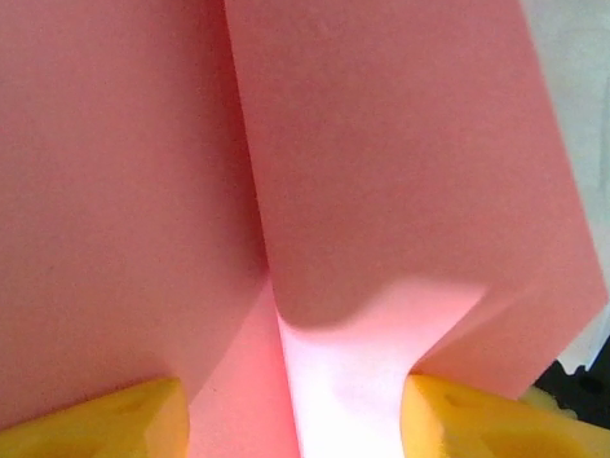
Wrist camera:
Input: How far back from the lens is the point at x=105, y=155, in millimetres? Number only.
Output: 73
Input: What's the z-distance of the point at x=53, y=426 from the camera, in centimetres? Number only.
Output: 7.2
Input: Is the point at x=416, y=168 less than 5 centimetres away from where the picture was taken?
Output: No
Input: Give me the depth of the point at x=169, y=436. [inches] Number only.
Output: 3.3
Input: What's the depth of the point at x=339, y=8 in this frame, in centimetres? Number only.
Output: 8.2
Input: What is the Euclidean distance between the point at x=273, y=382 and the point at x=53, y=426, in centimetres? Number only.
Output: 5.2
